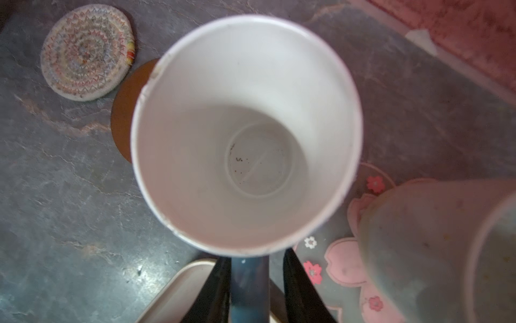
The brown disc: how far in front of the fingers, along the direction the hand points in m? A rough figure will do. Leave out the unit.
0.12
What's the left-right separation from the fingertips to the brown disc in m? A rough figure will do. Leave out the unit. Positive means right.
-0.13
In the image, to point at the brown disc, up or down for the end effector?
up
